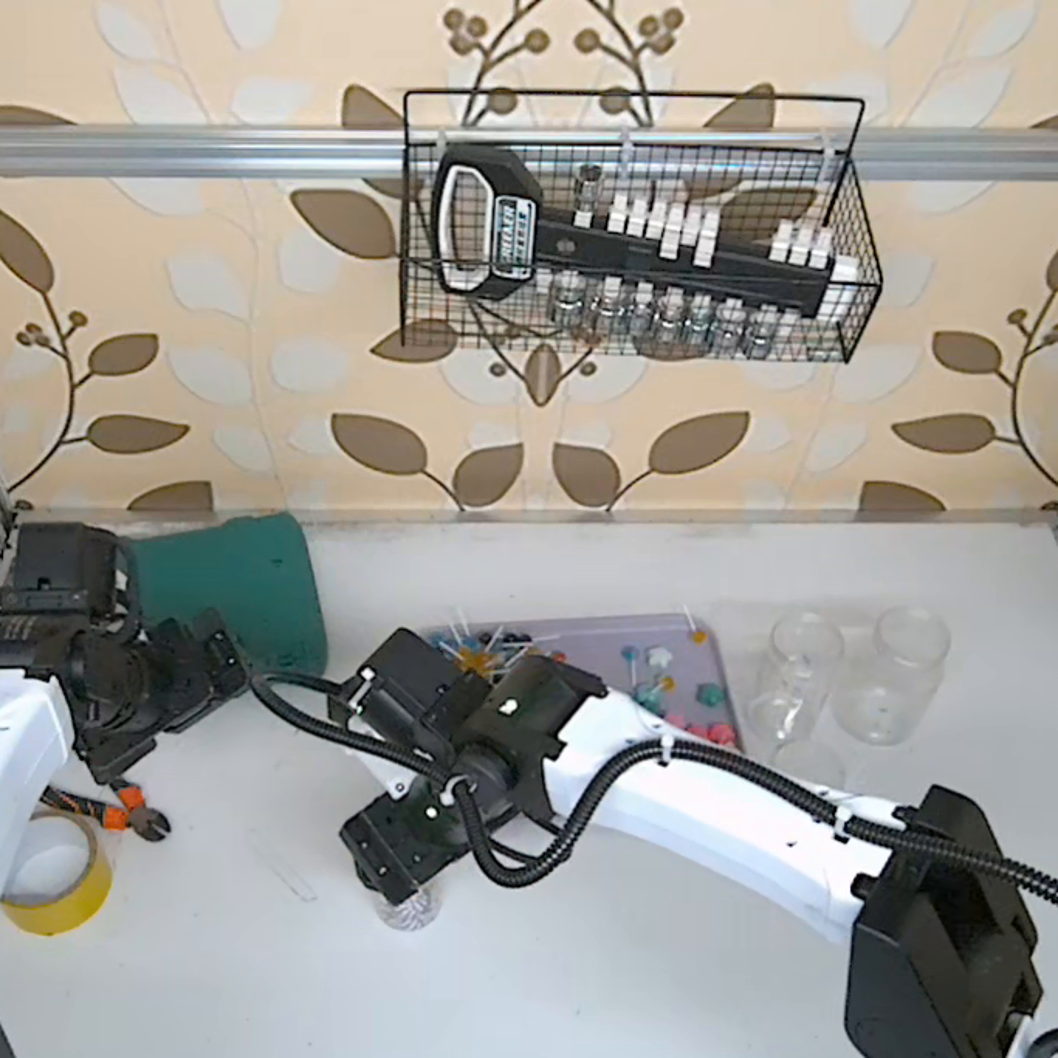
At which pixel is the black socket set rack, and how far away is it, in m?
(628, 273), 0.871 m
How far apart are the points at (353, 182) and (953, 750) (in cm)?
73.2
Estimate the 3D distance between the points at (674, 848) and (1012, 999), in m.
0.175
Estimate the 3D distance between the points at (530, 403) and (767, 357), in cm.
30.1
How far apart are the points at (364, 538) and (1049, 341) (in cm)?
70.0
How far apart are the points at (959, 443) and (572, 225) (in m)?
0.553
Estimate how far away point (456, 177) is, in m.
0.848
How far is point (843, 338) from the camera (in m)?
0.920
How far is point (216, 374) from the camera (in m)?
1.124
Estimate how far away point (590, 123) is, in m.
0.930
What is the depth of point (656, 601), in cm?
115.2
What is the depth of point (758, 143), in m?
0.914
